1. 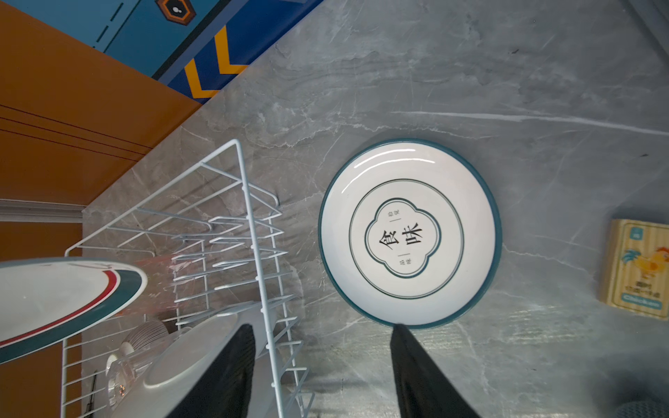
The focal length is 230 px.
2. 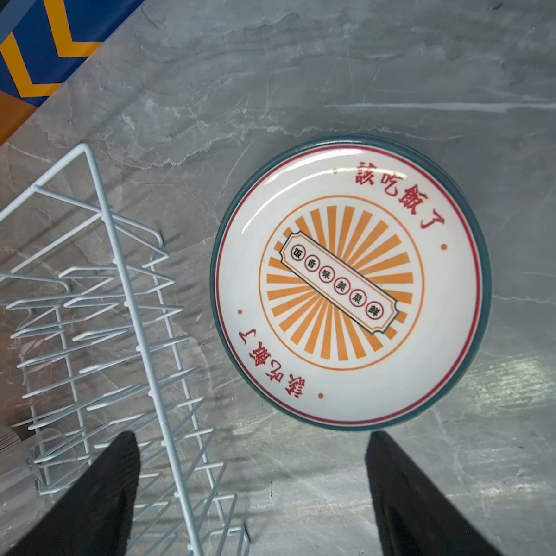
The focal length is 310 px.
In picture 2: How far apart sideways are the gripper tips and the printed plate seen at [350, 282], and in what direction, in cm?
right: 6.5 cm
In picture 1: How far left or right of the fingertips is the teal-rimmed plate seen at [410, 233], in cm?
right: 8.9 cm
